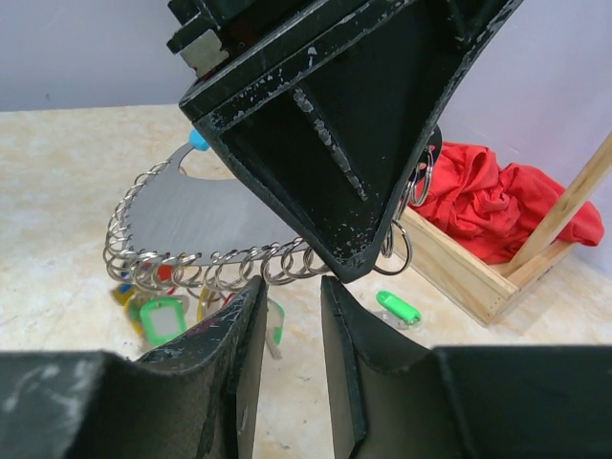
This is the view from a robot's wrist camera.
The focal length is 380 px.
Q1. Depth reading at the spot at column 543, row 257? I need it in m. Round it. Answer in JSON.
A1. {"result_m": 0.42}

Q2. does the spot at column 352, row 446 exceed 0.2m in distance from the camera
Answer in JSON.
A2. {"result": false}

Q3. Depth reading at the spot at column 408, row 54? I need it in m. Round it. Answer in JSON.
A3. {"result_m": 0.09}

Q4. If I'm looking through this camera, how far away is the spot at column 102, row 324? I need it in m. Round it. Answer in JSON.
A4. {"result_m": 0.29}

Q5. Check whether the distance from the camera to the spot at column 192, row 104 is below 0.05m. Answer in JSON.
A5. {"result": false}

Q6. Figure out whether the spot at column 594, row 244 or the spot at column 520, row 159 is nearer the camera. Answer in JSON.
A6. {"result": "spot at column 594, row 244"}

